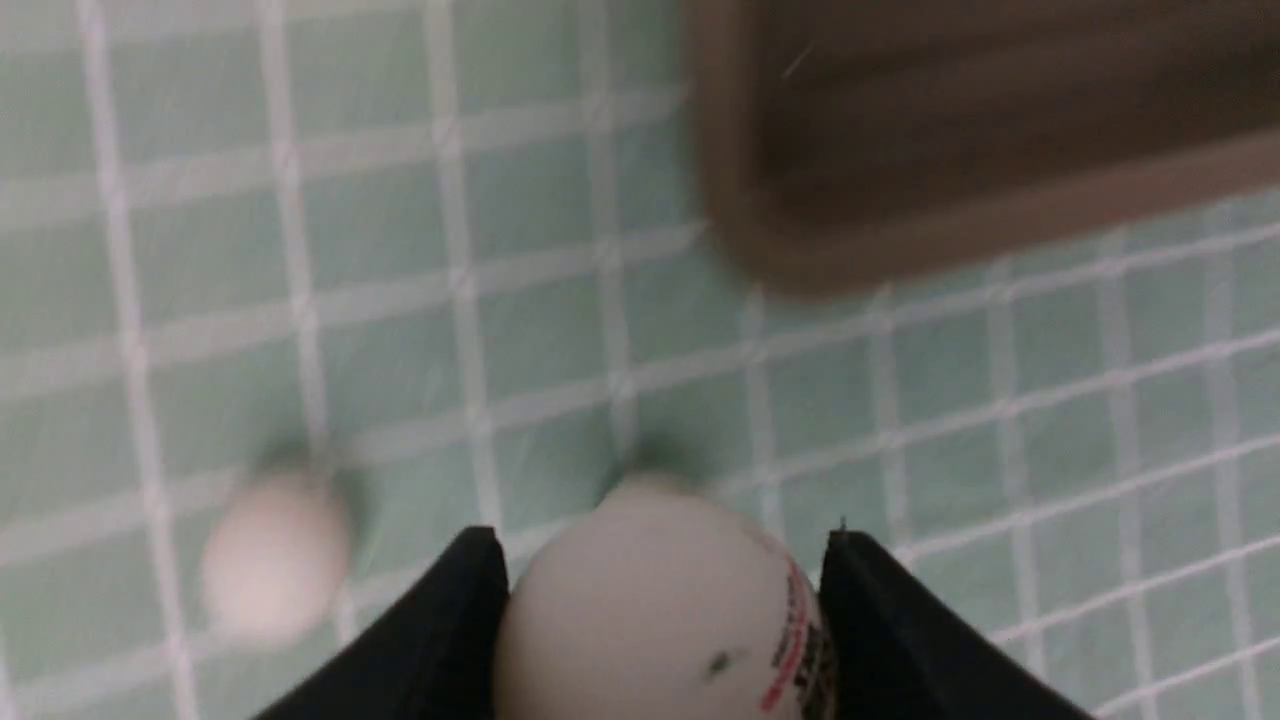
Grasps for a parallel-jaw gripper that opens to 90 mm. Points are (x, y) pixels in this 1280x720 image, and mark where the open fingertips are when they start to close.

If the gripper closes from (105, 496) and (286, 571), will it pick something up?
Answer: No

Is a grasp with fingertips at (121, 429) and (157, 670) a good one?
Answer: No

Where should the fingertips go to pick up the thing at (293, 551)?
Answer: [[180, 505], [382, 582]]

